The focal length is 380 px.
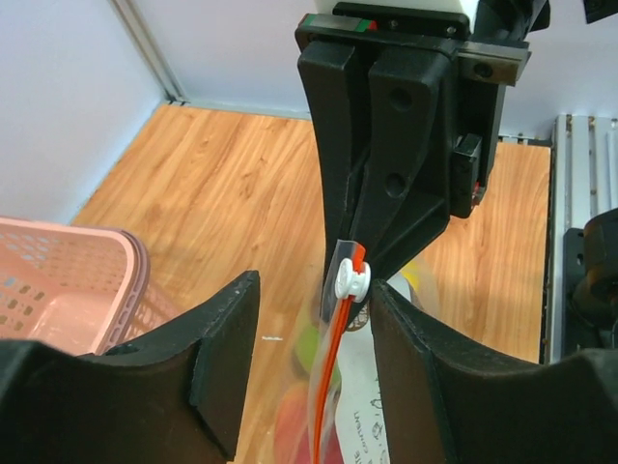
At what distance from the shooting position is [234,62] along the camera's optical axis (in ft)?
2.290

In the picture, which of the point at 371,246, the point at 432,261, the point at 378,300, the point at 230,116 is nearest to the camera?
the point at 378,300

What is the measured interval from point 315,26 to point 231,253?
0.439 meters

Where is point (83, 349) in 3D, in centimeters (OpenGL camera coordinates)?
(-30.6, -15.0, -49.2)

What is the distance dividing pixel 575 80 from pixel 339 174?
1.833 ft

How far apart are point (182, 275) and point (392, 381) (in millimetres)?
485

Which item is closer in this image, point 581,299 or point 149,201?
point 581,299

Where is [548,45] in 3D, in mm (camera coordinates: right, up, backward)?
(315, 255, -502)

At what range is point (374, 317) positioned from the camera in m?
0.131

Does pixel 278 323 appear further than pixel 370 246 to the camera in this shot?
Yes

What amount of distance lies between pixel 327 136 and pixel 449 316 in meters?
0.361

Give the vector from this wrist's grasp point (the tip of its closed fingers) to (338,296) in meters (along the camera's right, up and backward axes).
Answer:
(0.011, -0.007, -0.009)

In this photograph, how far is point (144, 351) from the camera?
0.231 ft

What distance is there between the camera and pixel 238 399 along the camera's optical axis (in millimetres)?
112

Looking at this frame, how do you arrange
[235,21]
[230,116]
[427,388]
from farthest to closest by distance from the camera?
[230,116], [235,21], [427,388]

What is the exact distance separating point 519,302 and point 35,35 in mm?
757

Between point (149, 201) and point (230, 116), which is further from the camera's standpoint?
point (230, 116)

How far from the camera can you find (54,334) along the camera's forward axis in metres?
0.511

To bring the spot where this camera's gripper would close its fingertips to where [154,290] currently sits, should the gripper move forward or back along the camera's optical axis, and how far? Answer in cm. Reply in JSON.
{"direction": "forward", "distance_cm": 23.7}

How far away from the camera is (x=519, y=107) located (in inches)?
23.28

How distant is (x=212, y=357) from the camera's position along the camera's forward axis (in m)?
0.083

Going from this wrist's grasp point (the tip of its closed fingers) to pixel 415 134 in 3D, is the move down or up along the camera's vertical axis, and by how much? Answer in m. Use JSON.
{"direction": "up", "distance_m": 0.051}

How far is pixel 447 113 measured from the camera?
0.128 m

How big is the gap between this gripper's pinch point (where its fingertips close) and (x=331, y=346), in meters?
0.035

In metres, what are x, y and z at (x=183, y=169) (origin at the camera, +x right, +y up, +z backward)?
(-0.227, 0.114, -0.652)

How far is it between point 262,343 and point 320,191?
0.789ft

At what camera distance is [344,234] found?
0.526ft
